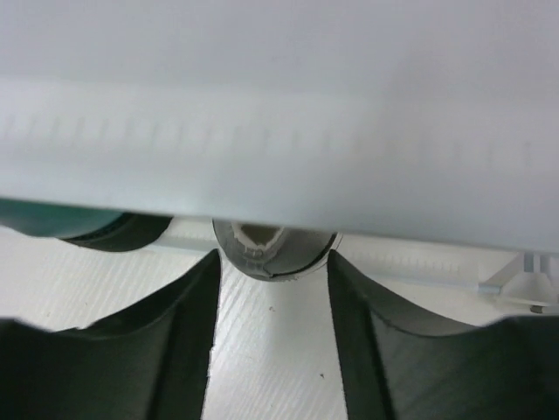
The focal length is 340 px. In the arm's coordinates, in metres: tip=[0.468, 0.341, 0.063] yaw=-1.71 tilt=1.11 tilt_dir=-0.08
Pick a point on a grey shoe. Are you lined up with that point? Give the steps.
Grey shoe: at (272, 248)
Spot straight below the gripper: (273, 258)
Error right in the image ≈ 0.003 m
Error up in the image ≈ 0.001 m
Image right, in the arm's axes = (cos(yaw), sin(yaw)) = (cos(-1.71), sin(-1.71)) = (-0.139, -0.990)
Image up, in the arm's axes = (-sin(yaw), cos(yaw)) = (0.990, -0.139)
Move = error right × image right + error up × image up = 0.003 × (-0.139, -0.990) + 0.001 × (0.990, -0.139) = (0.001, -0.003) m
Goal = tip + move = (0.468, 0.341) + (0.001, -0.003) = (0.469, 0.338) m
Distance to move = √(0.001² + (-0.003)²) = 0.003 m
Lined up (within 0.02 m)? 0.003 < 0.02, so yes
